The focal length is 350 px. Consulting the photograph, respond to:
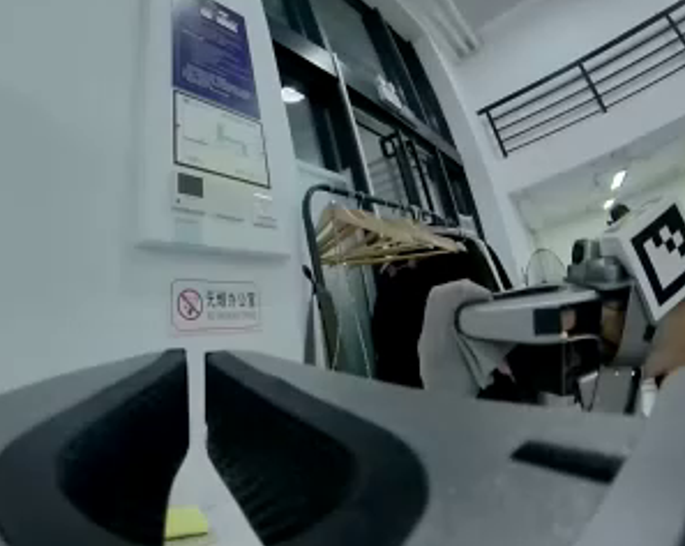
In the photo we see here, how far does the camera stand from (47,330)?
17.36 inches

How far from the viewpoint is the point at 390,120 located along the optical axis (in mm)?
2856

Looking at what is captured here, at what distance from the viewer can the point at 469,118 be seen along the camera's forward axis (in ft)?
16.443

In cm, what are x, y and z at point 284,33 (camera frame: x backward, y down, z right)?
(-174.4, -138.9, -24.0)

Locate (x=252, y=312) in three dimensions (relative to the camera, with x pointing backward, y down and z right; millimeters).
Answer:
(-843, 99, -209)

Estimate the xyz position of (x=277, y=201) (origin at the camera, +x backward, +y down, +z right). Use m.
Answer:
(-0.927, -0.190, -0.167)

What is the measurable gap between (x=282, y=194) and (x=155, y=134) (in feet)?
1.321

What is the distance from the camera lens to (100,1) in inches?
22.17

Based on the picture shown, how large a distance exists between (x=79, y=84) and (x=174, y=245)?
425 millimetres

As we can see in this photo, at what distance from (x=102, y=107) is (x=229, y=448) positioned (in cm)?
77.0

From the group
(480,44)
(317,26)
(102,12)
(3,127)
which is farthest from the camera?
(480,44)

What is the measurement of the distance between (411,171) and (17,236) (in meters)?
2.814

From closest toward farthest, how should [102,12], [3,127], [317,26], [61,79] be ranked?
1. [3,127]
2. [61,79]
3. [102,12]
4. [317,26]

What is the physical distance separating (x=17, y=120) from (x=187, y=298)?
511 mm

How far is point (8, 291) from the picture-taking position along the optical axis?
0.388 meters

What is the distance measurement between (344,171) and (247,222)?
4.656 feet

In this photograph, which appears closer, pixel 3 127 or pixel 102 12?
pixel 3 127

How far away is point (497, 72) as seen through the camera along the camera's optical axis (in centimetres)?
556.4

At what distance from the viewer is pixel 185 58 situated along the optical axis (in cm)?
74.1

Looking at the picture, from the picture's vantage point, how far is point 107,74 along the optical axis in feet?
1.887

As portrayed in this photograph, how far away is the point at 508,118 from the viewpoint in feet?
18.438

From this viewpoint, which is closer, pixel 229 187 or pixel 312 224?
pixel 229 187

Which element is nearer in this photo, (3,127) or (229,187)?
(3,127)
